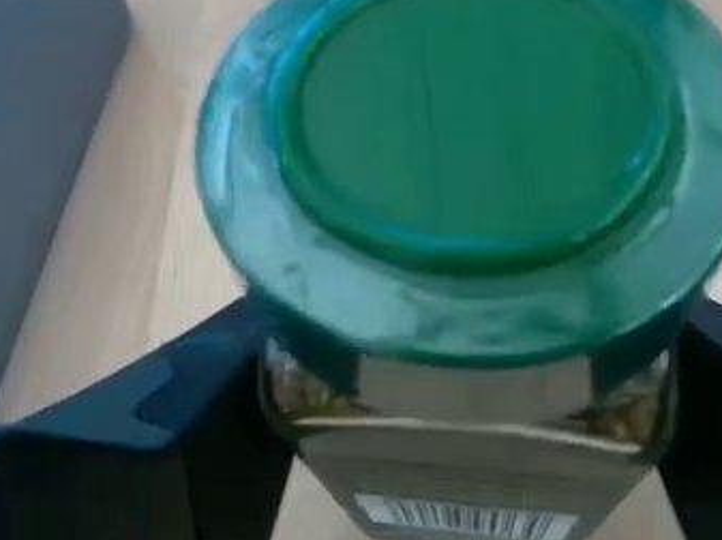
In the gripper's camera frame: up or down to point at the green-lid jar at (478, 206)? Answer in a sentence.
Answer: To aim directly at the green-lid jar at (478, 206), the end effector must shift, in its own camera frame, up.
